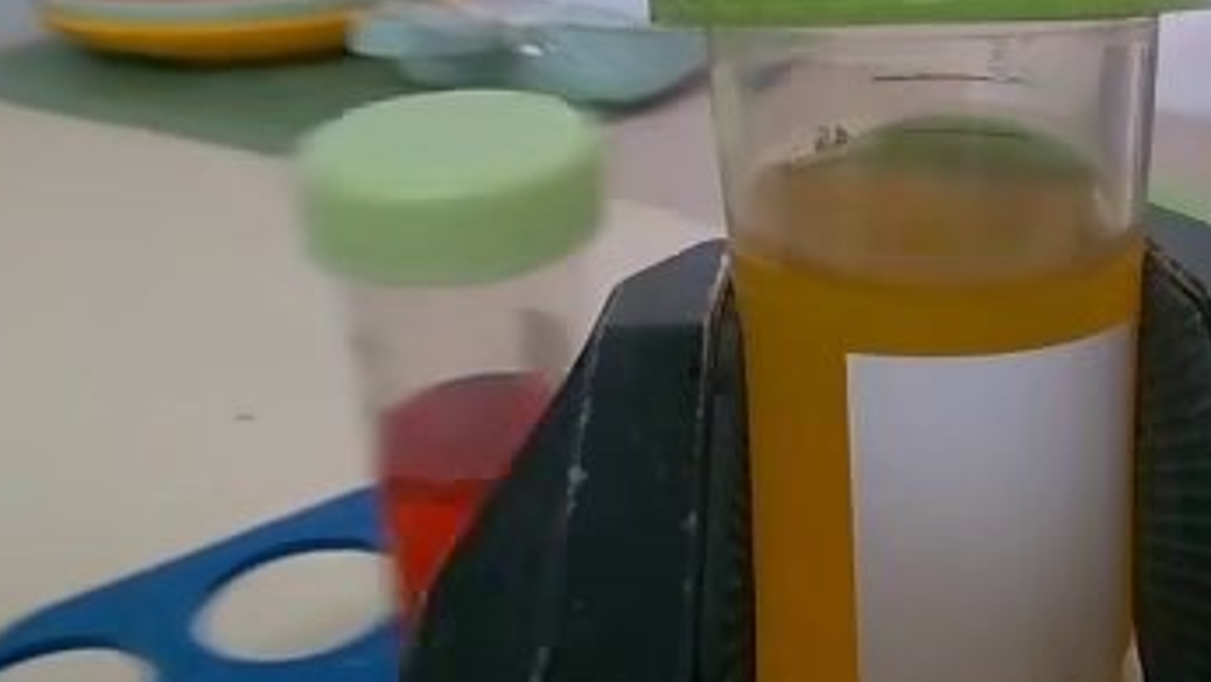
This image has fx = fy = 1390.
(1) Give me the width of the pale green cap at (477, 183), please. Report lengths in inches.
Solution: Best guess: 1.3 in.
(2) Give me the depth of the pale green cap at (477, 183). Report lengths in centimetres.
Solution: Around 14.5 cm.
